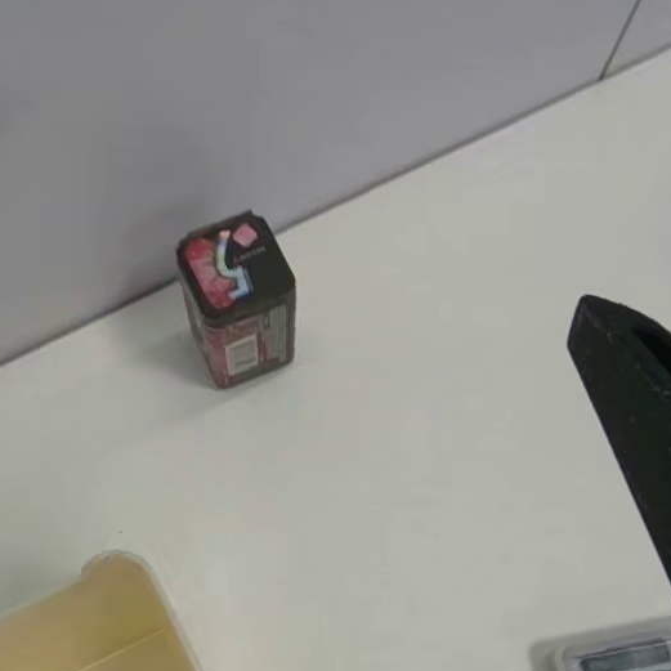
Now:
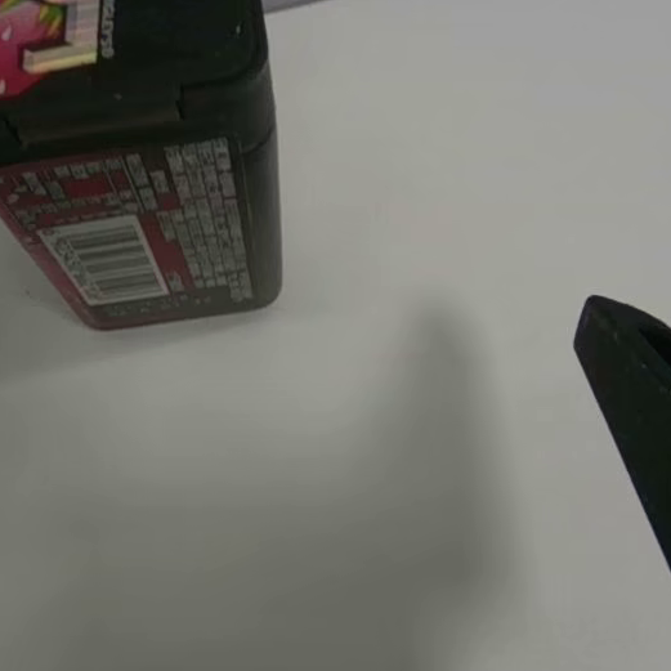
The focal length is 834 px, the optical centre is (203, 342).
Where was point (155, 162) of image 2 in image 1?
[265, 315]
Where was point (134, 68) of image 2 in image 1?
[259, 291]
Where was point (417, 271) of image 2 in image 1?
[345, 337]
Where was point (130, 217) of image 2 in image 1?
[253, 335]
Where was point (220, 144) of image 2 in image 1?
[283, 306]
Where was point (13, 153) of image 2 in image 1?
[228, 321]
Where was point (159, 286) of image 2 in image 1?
[255, 361]
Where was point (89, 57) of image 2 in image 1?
[247, 291]
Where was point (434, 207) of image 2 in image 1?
[345, 310]
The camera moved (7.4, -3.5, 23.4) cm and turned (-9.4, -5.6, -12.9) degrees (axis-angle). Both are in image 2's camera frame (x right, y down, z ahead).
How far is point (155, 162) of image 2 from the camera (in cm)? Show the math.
Same point in image 1: (265, 315)
Lens distortion: small
Without the rotation = (265, 315) rotated by (9.4, 5.6, 12.9) degrees = (369, 200)
Shift in x = 369 − 155 = 214 px
Pixels from centre = 369 − 203 = 166 px
Depth = (focal length × move right − pixels from centre × move ahead) / shift = (834 × 7.4 − 166 × 23.4) / 214 = (6171.6 − 3884.4) / 214 = 2287.2 / 214 = 10.7 cm
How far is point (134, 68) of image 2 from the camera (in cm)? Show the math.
Same point in image 1: (259, 291)
Lens distortion: small
Without the rotation = (259, 291) rotated by (9.4, 5.6, 12.9) degrees = (370, 174)
Shift in x = 370 − 134 = 236 px
Pixels from centre = 370 − 203 = 167 px
Depth = (focal length × move right − pixels from centre × move ahead) / shift = (834 × 7.4 − 167 × 23.4) / 236 = (6171.6 − 3907.8) / 236 = 2263.8 / 236 = 9.6 cm
